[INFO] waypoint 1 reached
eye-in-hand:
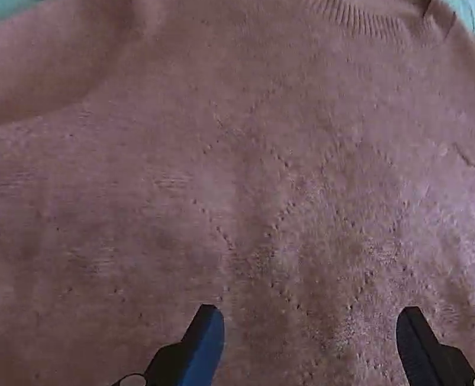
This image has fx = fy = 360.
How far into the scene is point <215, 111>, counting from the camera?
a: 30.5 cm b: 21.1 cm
b
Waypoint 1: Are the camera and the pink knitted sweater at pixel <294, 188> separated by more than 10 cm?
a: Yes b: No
a
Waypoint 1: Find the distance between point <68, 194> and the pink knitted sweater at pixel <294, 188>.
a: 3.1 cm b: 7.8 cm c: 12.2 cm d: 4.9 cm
c
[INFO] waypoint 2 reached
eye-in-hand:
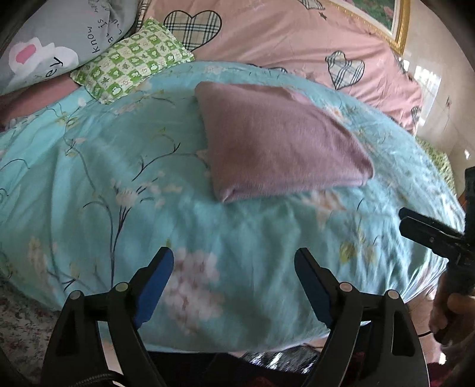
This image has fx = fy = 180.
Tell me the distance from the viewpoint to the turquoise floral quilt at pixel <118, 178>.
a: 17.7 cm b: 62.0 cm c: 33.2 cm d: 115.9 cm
a
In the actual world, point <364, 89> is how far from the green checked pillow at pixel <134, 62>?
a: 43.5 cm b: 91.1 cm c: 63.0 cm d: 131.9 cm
b
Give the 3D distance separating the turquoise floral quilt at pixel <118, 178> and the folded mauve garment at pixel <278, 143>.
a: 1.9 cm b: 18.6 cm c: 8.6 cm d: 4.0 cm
b
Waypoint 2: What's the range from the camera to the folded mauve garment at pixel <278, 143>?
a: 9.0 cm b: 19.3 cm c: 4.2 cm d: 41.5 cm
b
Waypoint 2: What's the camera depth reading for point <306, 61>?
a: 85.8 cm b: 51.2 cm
b
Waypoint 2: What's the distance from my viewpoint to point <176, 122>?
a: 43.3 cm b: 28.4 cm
b
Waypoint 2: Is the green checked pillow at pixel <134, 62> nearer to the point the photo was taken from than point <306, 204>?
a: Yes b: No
b
